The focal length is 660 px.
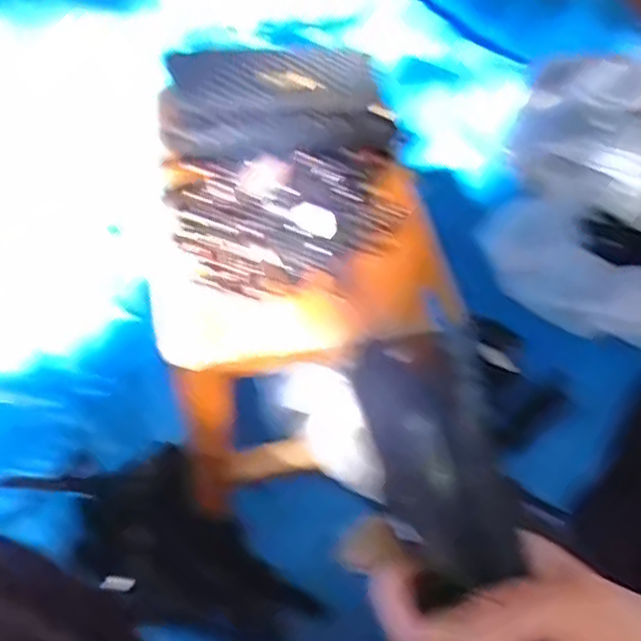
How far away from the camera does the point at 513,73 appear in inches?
56.18

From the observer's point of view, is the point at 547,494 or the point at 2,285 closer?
the point at 547,494

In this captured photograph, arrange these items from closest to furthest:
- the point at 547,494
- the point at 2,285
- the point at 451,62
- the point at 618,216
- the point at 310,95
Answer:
the point at 310,95
the point at 547,494
the point at 2,285
the point at 618,216
the point at 451,62

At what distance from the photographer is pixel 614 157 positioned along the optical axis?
3.471ft

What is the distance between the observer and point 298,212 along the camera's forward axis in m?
0.561

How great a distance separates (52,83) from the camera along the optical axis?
125.1 centimetres

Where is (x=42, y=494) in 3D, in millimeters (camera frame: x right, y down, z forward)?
(-334, 209, 795)

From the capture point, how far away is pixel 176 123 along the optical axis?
56.4 cm

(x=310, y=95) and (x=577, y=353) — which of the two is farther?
(x=577, y=353)

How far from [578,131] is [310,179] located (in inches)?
27.38

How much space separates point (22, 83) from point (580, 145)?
1.026 meters

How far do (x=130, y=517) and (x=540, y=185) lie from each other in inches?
33.13

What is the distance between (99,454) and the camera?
0.849 m

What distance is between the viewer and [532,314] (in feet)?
3.201

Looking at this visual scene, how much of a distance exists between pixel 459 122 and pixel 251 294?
947 mm

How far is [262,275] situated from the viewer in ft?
1.739

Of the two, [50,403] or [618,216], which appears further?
[618,216]

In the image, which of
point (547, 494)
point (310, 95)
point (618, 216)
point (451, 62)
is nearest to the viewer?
point (310, 95)

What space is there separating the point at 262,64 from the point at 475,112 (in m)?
0.823

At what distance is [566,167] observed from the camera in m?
1.115

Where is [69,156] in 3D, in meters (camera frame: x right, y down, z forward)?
(-0.426, -0.279, 1.121)

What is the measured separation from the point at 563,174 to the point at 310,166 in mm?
683

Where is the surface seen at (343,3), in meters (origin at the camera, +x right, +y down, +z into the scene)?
(0.053, -0.733, 1.528)
